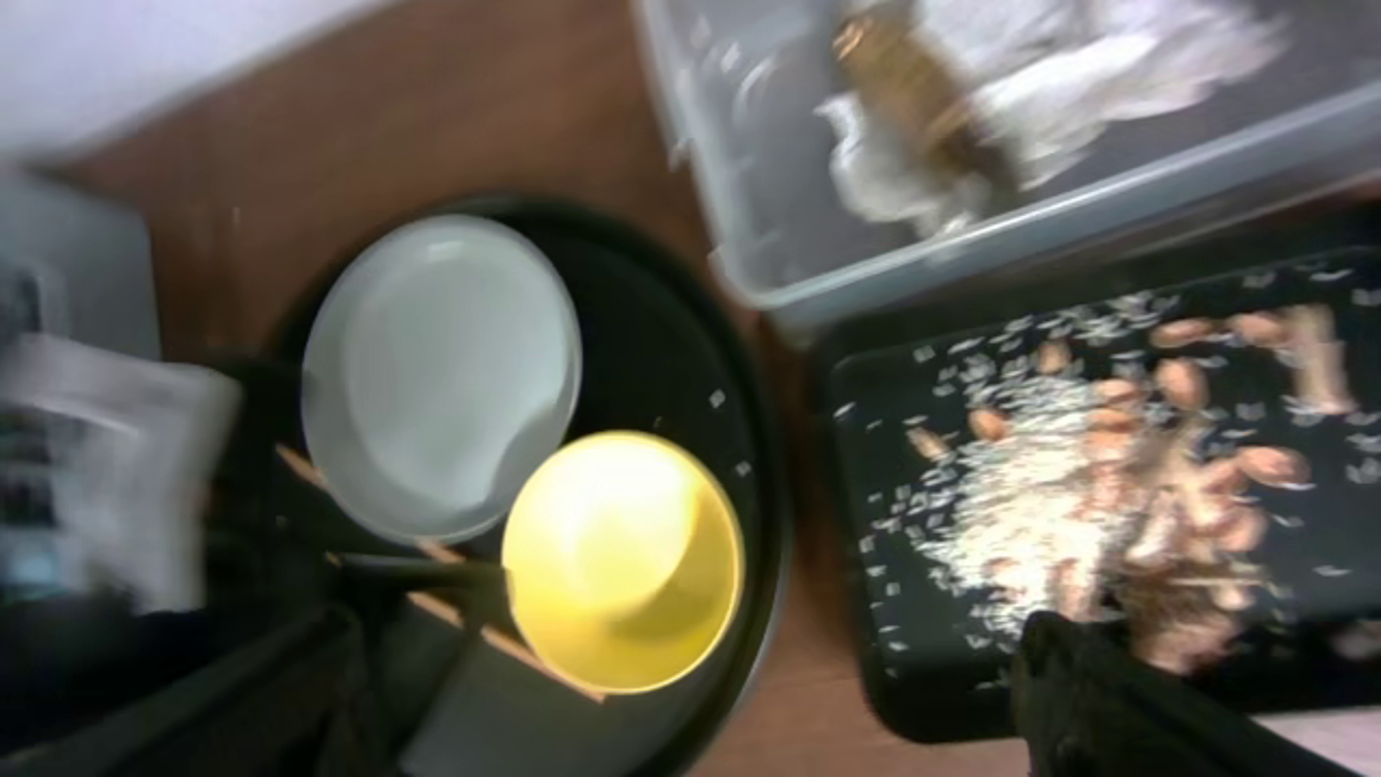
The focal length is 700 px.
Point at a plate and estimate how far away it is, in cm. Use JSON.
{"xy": [443, 367], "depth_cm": 42.5}
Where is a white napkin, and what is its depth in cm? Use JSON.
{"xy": [1079, 89], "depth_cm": 33.1}
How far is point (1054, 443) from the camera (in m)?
0.324
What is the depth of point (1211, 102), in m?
0.321
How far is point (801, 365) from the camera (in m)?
0.366
